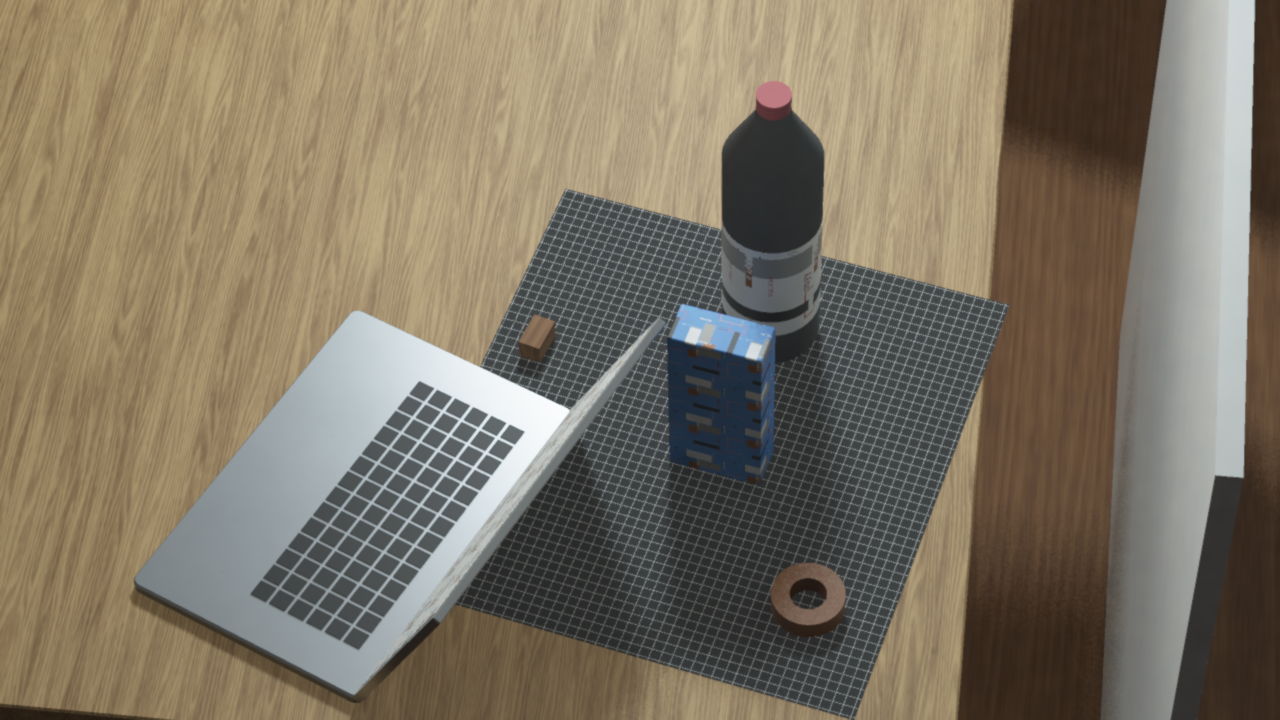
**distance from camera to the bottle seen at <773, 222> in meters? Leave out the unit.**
3.10

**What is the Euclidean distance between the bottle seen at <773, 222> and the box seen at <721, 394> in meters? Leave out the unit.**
0.15

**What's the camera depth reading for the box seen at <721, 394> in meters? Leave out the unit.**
3.09

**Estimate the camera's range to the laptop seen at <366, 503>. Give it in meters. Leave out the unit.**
3.15

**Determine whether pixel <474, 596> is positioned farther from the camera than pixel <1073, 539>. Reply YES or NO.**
NO

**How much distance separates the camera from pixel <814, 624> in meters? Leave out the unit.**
3.06

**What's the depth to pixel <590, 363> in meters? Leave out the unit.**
3.26

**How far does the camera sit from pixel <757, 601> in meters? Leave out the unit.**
3.10

